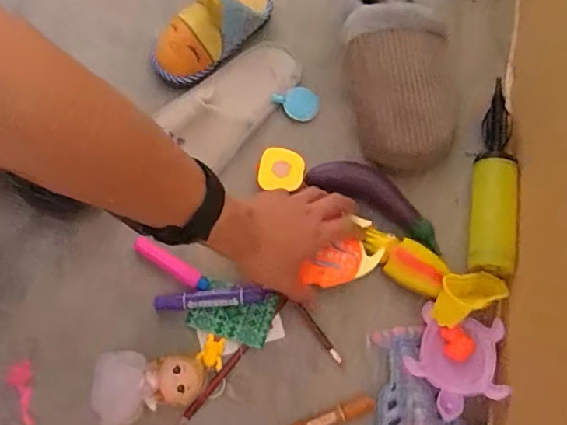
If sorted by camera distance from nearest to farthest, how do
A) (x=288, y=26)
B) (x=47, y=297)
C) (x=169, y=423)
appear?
1. (x=169, y=423)
2. (x=47, y=297)
3. (x=288, y=26)

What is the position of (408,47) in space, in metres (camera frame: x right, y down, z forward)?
(0.135, -0.178, 0.564)

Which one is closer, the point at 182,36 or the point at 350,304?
the point at 350,304

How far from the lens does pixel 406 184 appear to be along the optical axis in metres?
0.588

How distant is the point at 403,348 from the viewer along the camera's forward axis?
531 mm

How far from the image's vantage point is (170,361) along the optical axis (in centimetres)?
50.0

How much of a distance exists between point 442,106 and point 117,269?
39.8cm

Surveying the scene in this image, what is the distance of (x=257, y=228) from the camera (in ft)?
1.446

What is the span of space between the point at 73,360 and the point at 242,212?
251 millimetres

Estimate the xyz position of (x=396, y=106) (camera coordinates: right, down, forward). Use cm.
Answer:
(12.4, -11.6, 57.8)

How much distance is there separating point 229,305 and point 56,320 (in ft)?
0.597

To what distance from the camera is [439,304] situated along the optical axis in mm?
527

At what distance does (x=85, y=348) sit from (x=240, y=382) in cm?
16.3

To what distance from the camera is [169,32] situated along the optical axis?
0.620 metres

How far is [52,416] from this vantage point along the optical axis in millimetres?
513

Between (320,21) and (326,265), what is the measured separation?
353mm

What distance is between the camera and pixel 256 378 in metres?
0.526

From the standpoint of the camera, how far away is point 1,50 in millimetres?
248

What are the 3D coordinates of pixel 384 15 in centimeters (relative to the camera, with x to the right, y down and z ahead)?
(11.1, -21.6, 57.1)

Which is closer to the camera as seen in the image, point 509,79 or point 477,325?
point 477,325

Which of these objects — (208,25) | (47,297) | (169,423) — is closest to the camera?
(169,423)

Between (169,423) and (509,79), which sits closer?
(169,423)

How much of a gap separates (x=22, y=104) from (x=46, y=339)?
1.184ft
